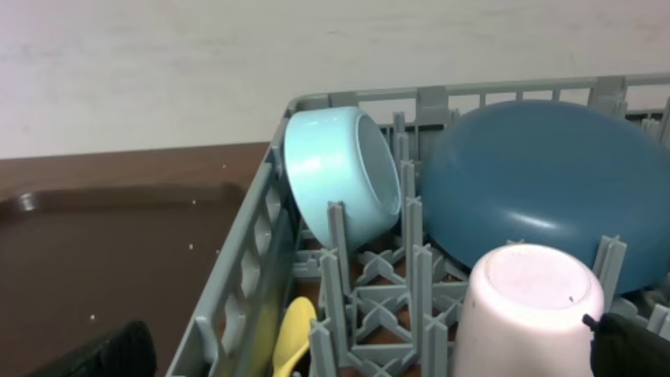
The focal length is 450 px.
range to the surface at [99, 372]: 7.9 centimeters
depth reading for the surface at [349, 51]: 56.7 centimeters
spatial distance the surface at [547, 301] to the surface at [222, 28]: 50.9 centimeters
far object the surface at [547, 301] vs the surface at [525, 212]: The surface at [525, 212]
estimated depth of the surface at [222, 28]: 56.3 centimeters
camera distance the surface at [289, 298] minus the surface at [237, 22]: -21.6 centimeters
